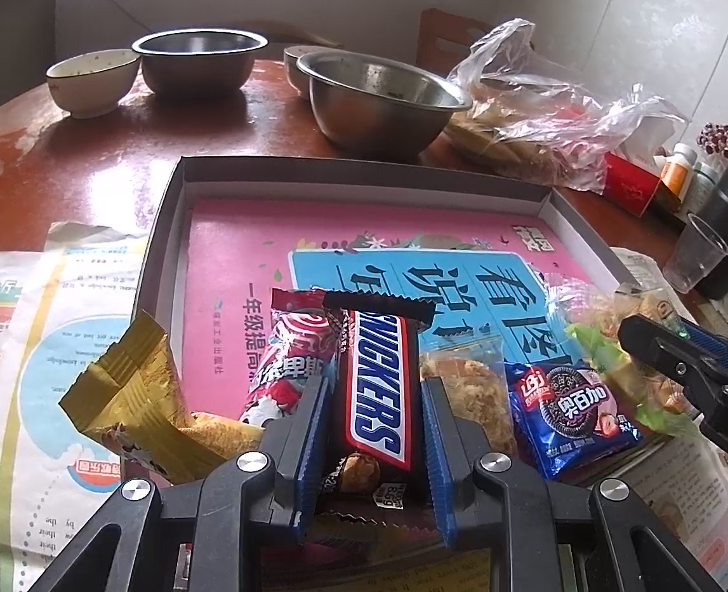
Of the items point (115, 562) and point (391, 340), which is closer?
point (115, 562)

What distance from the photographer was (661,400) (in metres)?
0.153

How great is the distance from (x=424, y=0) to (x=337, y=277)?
1324 mm

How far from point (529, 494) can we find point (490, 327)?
0.155 m

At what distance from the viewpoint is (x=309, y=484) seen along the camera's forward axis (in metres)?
0.081

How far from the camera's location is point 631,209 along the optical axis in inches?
17.45

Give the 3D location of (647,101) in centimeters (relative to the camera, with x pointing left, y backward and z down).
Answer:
(-26.1, -25.9, -17.9)

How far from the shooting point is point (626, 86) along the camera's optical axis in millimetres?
765

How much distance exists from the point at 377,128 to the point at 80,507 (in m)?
0.334

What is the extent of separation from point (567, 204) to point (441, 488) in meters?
0.297

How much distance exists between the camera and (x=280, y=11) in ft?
3.196

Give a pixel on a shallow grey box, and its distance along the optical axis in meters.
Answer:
(360,165), 0.257 meters

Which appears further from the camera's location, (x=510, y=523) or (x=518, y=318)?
(x=518, y=318)

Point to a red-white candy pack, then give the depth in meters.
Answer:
(285,359), 0.140 meters

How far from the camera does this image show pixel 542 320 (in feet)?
0.758

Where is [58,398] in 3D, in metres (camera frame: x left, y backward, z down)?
(0.138, -0.133, 0.047)

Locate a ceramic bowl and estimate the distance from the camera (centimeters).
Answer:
(91, 80), 27.4 centimeters

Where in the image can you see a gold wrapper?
[145,404]

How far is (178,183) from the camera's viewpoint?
0.211 meters

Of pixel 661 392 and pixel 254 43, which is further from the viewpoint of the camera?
pixel 254 43

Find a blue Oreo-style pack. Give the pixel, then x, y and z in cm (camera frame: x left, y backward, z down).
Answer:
(570, 416), at (-9.0, -15.0, 5.4)

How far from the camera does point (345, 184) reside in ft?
0.857
